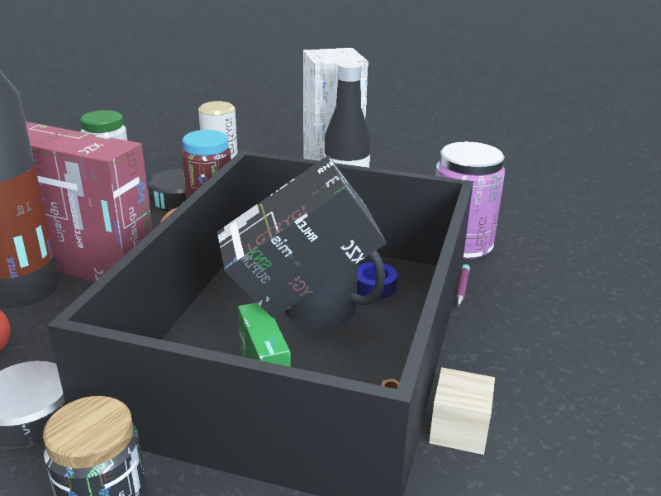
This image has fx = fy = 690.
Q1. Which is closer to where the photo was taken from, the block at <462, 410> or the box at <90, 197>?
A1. block

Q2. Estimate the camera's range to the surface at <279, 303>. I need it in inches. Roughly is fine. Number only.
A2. 25

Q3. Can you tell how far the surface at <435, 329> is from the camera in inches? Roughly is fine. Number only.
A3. 24

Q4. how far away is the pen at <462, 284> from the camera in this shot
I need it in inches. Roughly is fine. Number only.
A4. 32

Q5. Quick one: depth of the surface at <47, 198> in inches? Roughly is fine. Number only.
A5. 31

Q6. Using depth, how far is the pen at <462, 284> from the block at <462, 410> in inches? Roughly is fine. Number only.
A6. 10

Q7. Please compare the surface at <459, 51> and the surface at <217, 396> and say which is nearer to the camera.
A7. surface at <217, 396>

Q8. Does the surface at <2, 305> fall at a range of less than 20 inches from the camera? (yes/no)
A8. No.

